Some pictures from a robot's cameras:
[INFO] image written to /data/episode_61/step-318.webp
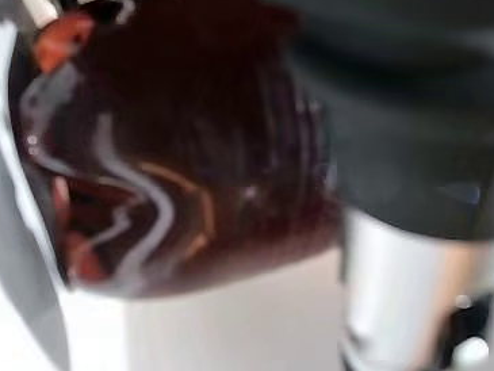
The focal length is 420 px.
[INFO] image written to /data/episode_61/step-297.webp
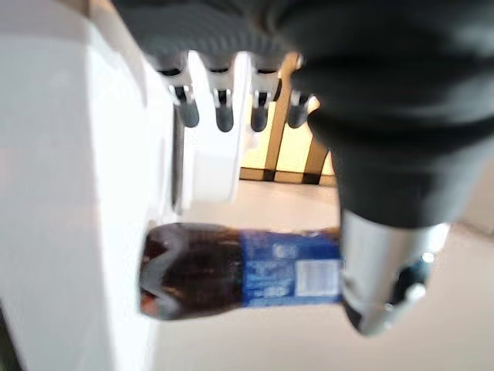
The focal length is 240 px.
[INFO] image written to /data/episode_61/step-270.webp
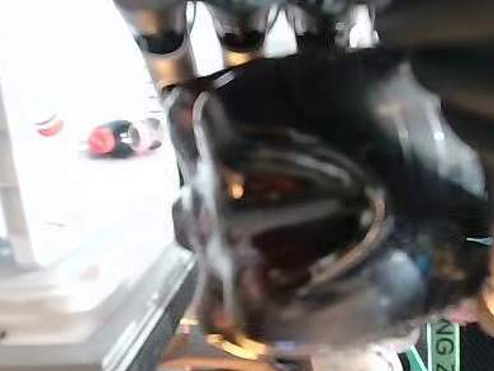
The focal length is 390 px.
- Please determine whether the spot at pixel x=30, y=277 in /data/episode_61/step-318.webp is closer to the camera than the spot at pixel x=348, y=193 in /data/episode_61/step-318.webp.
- no
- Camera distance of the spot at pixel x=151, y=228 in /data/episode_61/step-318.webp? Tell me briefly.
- 9.9 cm, roughly.
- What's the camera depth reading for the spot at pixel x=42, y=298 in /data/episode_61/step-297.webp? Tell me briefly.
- Depth: 9.6 cm.
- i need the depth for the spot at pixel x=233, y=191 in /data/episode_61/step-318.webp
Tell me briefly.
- 9.7 cm from the camera.
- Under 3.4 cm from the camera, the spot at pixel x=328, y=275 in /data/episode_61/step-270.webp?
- no
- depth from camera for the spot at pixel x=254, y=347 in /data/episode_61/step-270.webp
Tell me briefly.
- Maybe 8.3 cm.
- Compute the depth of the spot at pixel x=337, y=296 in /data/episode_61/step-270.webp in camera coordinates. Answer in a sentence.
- I'd say 7.9 cm.
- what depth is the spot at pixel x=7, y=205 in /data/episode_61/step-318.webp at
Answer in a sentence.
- It's about 8.8 cm away.
